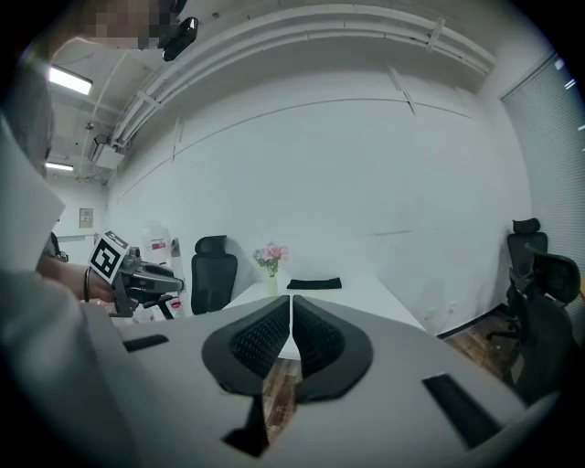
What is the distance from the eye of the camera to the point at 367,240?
2.779ft

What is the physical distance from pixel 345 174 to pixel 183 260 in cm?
166.5

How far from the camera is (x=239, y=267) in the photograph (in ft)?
3.440

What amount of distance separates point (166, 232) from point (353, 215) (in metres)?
1.837

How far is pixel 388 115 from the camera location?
0.763 metres

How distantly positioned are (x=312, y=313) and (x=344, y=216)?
0.869 m

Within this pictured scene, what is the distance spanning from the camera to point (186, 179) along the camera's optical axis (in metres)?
1.157

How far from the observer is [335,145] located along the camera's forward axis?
86.5 centimetres

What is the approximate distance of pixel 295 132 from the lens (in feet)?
3.014

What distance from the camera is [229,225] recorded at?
3.451 feet

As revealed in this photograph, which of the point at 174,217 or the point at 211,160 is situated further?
the point at 174,217

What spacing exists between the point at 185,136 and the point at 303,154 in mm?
1458

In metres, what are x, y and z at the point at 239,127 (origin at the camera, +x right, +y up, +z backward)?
(-0.474, 0.914, -1.017)

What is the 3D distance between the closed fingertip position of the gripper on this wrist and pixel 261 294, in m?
0.800

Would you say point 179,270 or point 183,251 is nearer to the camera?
point 179,270

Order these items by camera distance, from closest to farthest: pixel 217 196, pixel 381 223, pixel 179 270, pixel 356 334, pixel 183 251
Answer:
1. pixel 356 334
2. pixel 179 270
3. pixel 381 223
4. pixel 217 196
5. pixel 183 251

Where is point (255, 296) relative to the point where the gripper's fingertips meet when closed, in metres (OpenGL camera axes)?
(-0.224, -0.346, -0.672)

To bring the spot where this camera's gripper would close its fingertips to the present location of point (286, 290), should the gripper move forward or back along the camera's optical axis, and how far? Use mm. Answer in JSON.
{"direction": "forward", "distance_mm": 741}

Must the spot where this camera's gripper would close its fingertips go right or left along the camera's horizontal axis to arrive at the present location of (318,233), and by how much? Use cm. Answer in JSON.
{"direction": "right", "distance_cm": 17.3}

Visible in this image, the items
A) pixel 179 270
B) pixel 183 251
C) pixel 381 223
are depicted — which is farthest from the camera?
pixel 183 251

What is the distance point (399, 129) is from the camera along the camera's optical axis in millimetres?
751

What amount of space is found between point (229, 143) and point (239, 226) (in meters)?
0.738

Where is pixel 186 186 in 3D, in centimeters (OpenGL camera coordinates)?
(-106.5, 43.8, -115.4)

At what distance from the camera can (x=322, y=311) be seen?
81mm

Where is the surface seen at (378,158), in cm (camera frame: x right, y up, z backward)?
(58.6, 49.7, -80.6)

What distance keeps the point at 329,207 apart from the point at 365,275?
0.519 m

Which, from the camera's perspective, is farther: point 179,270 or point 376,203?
point 376,203
